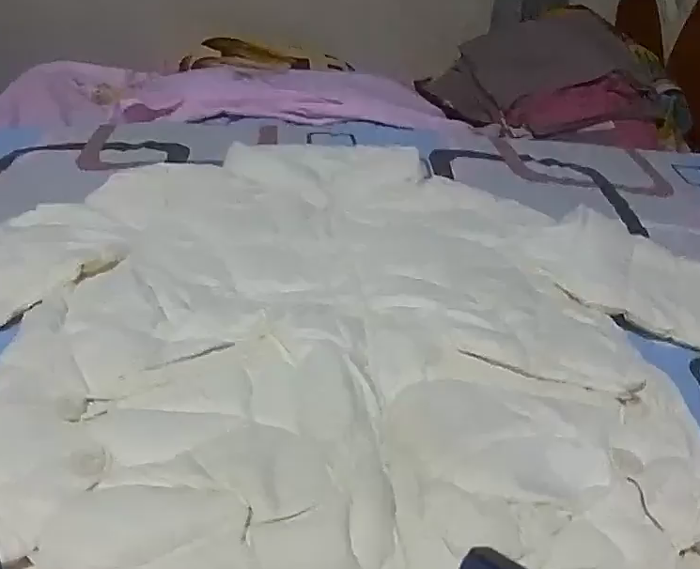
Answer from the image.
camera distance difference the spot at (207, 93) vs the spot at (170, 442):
739 mm
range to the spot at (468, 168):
909 mm
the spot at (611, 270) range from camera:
668 mm
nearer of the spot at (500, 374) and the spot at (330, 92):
the spot at (500, 374)
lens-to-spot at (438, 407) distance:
458 mm
